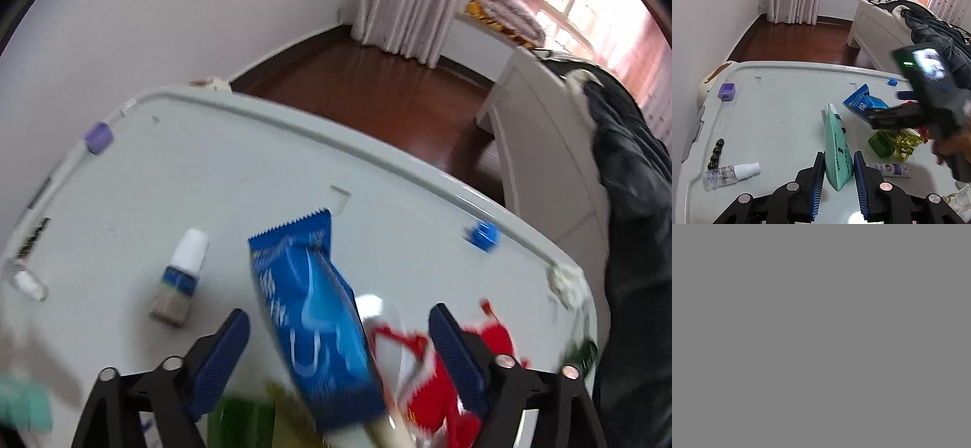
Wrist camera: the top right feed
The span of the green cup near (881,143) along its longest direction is five centimetres.
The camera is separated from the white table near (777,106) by twenty-nine centimetres.
